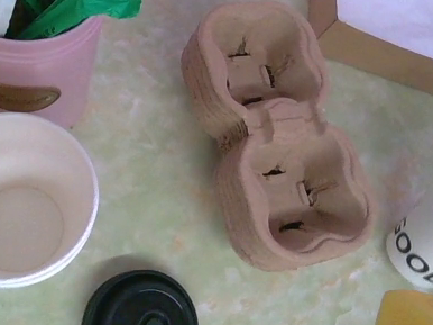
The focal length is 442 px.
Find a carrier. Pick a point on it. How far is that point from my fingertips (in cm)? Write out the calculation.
Where the fingertips would meet: at (170, 284), depth ≈ 9.5 cm
Carrier: at (276, 146), depth ≈ 33.7 cm
Forward = object depth - fingertip depth = 33.7 - 9.5 = 24.2 cm
Right of the fingertips ≈ 8.4 cm
Down from the fingertips ≈ -2.9 cm
Distance = sqrt(forward^2 + right^2 + down^2) = sqrt(24.2^2 + 8.4^2 + (-2.9)^2) = 25.8 cm
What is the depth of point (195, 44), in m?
0.354
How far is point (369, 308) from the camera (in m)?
0.406
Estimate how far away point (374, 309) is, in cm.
40.7
